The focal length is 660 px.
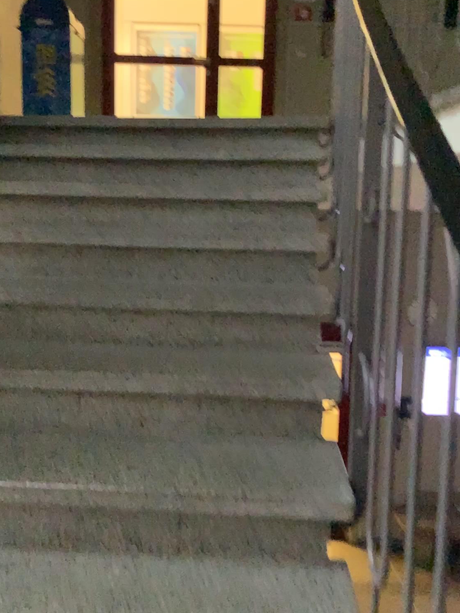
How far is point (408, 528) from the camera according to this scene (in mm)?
968

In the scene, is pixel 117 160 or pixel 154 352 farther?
pixel 117 160

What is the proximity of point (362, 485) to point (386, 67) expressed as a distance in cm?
87

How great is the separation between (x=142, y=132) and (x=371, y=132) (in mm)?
1573

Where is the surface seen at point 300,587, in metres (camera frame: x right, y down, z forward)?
(0.14, 0.55, 1.28)

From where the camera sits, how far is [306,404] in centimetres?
160

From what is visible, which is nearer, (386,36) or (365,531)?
(365,531)

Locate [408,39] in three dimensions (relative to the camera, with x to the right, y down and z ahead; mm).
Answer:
(684, -1022, 2545)

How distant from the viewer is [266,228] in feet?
7.77

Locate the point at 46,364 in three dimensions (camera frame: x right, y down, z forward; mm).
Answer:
(-511, 162, 1814)

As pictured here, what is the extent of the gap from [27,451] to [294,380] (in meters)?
0.66

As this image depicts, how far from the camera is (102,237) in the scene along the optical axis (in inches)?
91.2

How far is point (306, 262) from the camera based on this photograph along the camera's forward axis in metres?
2.24

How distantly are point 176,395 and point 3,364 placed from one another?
0.54m

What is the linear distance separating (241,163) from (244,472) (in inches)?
60.4

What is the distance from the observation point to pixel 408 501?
0.96 meters

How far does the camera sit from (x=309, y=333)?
6.16ft

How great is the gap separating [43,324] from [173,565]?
0.90m

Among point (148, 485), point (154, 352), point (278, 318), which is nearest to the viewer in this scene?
point (148, 485)

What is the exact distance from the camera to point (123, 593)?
1230 millimetres

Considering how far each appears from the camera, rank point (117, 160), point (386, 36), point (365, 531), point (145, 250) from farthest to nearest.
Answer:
point (117, 160)
point (145, 250)
point (386, 36)
point (365, 531)

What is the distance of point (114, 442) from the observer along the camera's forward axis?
1.60 meters

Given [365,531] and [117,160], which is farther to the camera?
[117,160]
